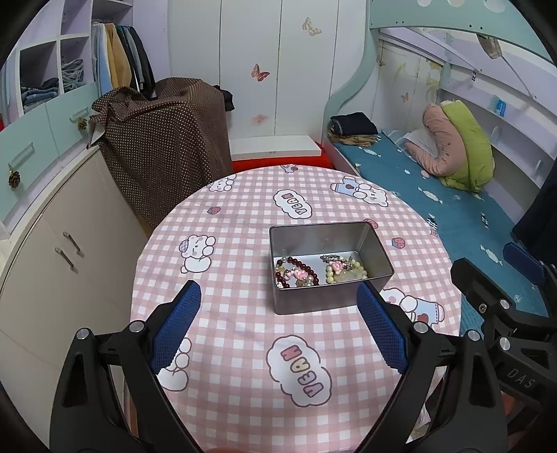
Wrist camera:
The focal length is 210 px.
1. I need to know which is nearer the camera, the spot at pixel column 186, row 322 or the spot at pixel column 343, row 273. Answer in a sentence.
Of the spot at pixel column 343, row 273 and the spot at pixel column 186, row 322, the one nearer the lens is the spot at pixel column 186, row 322.
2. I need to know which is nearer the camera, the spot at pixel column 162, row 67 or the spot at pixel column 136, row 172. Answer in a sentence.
Of the spot at pixel column 136, row 172 and the spot at pixel column 162, row 67, the one nearer the lens is the spot at pixel column 136, row 172.
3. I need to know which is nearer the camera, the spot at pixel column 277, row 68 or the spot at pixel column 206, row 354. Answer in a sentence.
Of the spot at pixel column 206, row 354 and the spot at pixel column 277, row 68, the one nearer the lens is the spot at pixel column 206, row 354.
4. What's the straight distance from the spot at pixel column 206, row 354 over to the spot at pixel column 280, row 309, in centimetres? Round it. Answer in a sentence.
The distance from the spot at pixel column 206, row 354 to the spot at pixel column 280, row 309 is 11 centimeters.
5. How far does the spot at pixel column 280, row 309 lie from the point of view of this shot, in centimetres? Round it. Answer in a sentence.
Judging by eye, the spot at pixel column 280, row 309 is 24 centimeters from the camera.
